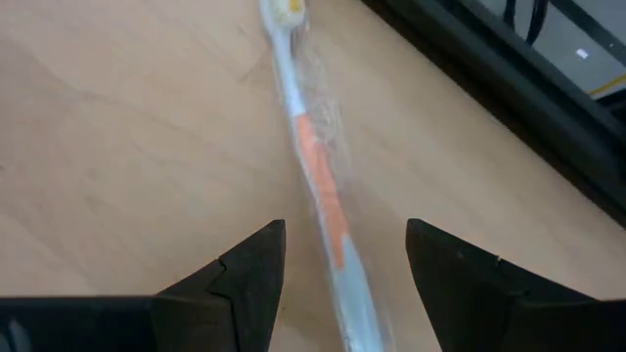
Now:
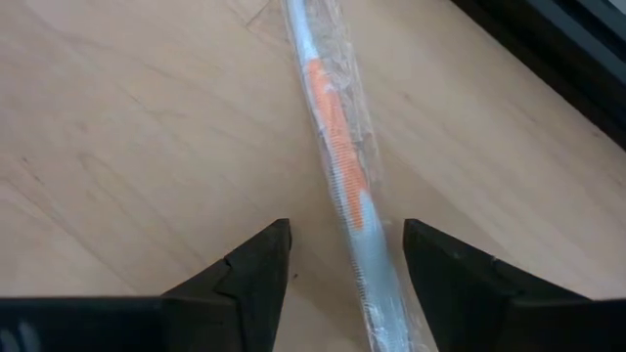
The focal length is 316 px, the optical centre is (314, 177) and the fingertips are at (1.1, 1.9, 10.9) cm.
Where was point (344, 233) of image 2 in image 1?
[327, 269]
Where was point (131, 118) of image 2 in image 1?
[136, 168]
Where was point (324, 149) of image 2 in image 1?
[309, 194]
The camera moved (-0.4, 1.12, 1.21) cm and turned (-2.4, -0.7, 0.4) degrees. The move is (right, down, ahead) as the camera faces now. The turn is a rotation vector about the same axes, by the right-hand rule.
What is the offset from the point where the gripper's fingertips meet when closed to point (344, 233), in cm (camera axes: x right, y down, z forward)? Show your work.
In image 1: (327, 269)
Lens distortion: small
Corrected for the turn = (327, 269) rotated by (2.4, 0.7, -0.4) degrees = (331, 255)
Disparity in y = 255 - 233 = 22 px
Pixels from centre = 255 - 177 = 78 px
Depth = (focal length * move down - pixels from centre * move ahead) / disparity = (316 * 1.12 - 78 * 1.21) / 22 = (353.92 - 94.38) / 22 = 259.54 / 22 = 11.8 cm
Right of the camera = (x - centre x) * depth / focal length = (344 - 314) * 11.8 / 316 = 1.1 cm
Down from the camera = (y - centre y) * depth / focal length = (233 - 177) * 11.8 / 316 = 2.1 cm
Offset = (right, down, depth) - fingertips = (1.1, 2.1, 11.8) - (1.1, 1.9, 10.9) = (0.0, 0.2, 0.9) cm
If I closed now, would that point be between the fingertips? maybe
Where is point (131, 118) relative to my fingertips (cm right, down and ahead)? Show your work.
In image 1: (136, 168)
Lens distortion: small
Corrected for the turn = (136, 168) rotated by (2.4, 0.7, -0.4) degrees = (141, 156)
Disparity in y = 156 - 118 = 38 px
Pixels from centre = 156 - 177 = -21 px
Depth = (focal length * move down - pixels from centre * move ahead) / disparity = (316 * 1.12 - (-21) * 1.21) / 38 = (353.92 - (-25.41)) / 38 = 379.33 / 38 = 10.0 cm
Right of the camera = (x - centre x) * depth / focal length = (131 - 314) * 10.0 / 316 = -5.8 cm
Down from the camera = (y - centre y) * depth / focal length = (118 - 177) * 10.0 / 316 = -1.9 cm
Offset = (right, down, depth) - fingertips = (-5.8, -1.9, 10.0) - (1.1, 1.9, 10.9) = (-6.9, -3.8, -0.9) cm
If I closed now, would that point be between the fingertips? no
